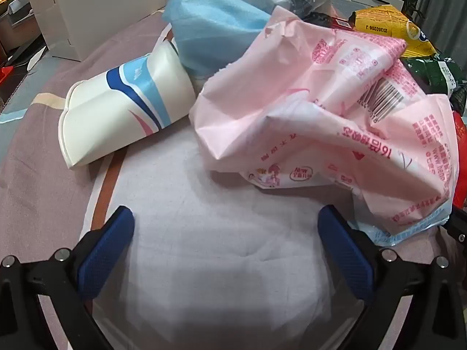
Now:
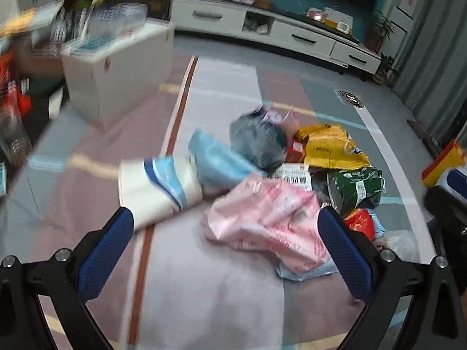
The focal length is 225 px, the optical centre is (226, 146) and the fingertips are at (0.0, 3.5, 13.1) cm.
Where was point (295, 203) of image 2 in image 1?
[380, 58]
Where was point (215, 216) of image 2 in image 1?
[209, 113]
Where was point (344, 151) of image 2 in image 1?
[407, 34]
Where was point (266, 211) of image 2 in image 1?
[321, 84]
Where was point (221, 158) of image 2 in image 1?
[211, 5]
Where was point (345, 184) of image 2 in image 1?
[428, 65]
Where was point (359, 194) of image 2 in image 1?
[448, 80]
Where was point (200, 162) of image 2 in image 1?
[175, 21]
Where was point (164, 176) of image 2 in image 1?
[132, 77]
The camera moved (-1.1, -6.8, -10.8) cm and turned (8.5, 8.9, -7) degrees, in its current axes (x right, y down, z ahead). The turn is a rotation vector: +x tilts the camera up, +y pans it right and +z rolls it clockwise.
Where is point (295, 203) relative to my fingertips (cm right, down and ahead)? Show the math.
Match in image 1: (380, 58)
Lens distortion: too large to triangulate
Depth ≈ 19.4 cm
Right of the camera ≈ 6.4 cm
Down from the camera ≈ 5.2 cm
From the fingertips = (right, down, depth) - fingertips = (6.4, 5.2, 19.4) - (0.0, 3.5, 13.1) = (6.4, 1.7, 6.3) cm
Is that point where the fingertips would close? no
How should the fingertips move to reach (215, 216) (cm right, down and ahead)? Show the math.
Match in image 1: (209, 113)
Lens distortion: small
Corrected for the turn = (209, 113) rotated by (-8.5, -8.9, 7) degrees = (176, 142)
Shift in y = 142 - 216 = -74 px
Pixels from centre = 142 - 146 = -4 px
Depth = (focal length × move down - pixels from centre × move ahead) / shift = (225 × (-6.8) - (-4) × (-10.8)) / (-74) = (-1530 - 43.2) / (-74) = -1573.2 / (-74) = 21.3 cm
Right of the camera ≈ -1.0 cm
Down from the camera ≈ 6.8 cm
From the fingertips = (right, down, depth) - fingertips = (-1.0, 6.8, 21.3) - (0.0, 3.5, 13.1) = (-1.0, 3.3, 8.2) cm
Is that point where the fingertips would close? no
